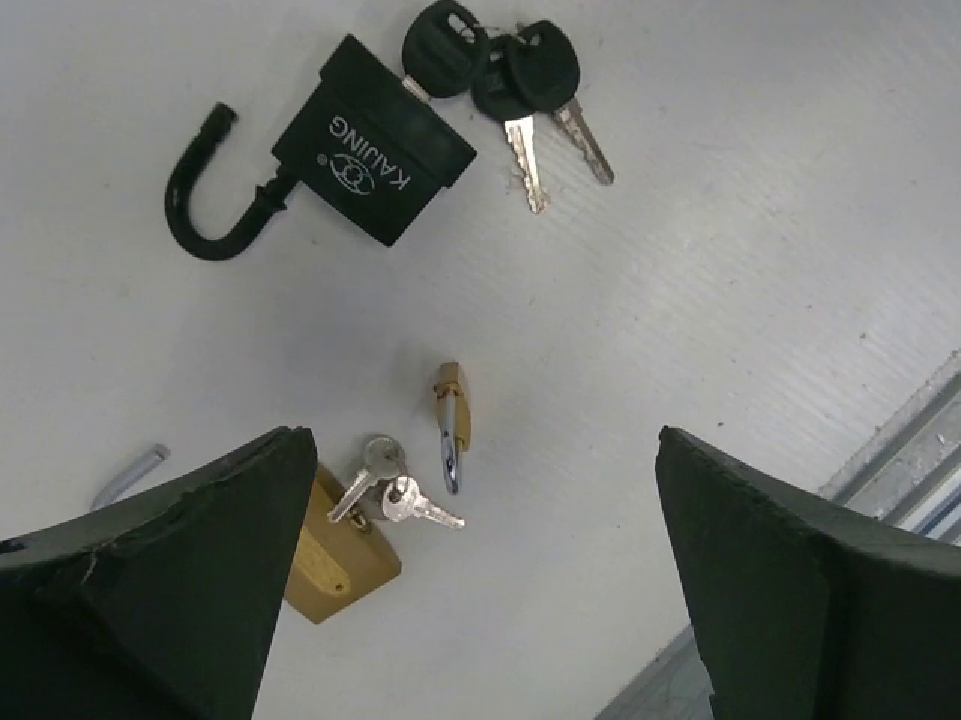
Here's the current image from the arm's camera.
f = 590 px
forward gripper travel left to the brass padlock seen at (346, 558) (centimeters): 1.8
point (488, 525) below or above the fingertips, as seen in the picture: below
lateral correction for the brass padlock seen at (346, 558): left
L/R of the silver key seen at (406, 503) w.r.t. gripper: left
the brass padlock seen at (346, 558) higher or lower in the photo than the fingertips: lower
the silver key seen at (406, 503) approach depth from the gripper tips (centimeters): 3.8
